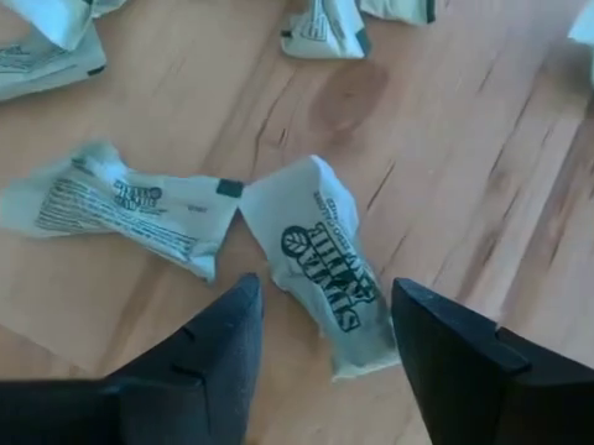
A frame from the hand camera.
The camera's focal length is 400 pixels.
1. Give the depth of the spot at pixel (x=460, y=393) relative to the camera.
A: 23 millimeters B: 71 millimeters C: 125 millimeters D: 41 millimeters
B: 71 millimeters
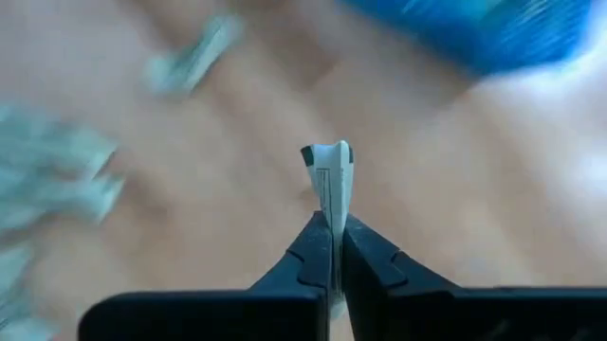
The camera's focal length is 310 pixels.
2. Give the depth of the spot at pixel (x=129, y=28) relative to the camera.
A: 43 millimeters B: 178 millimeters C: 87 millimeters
B: 178 millimeters
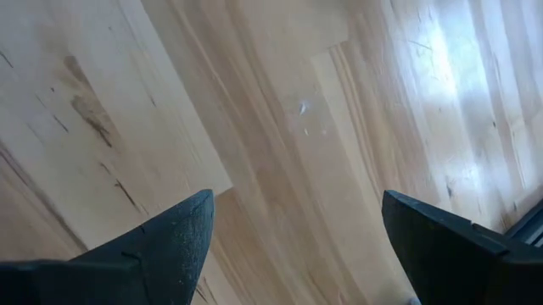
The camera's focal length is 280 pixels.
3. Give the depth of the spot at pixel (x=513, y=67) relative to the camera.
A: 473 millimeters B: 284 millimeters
B: 284 millimeters
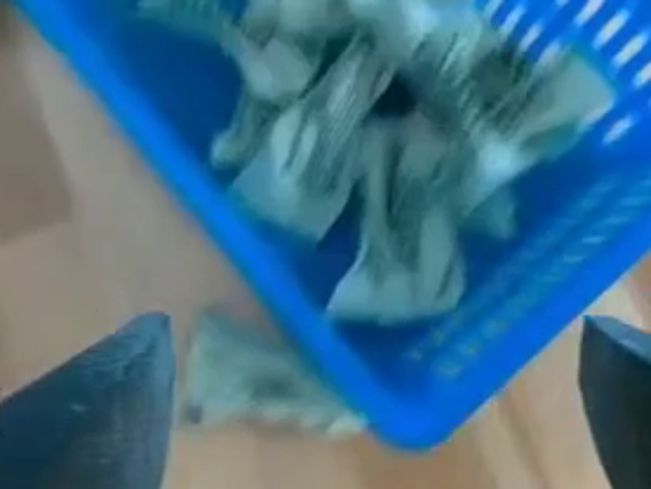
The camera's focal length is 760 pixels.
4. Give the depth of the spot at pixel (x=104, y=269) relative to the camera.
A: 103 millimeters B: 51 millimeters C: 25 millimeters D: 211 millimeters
D: 211 millimeters
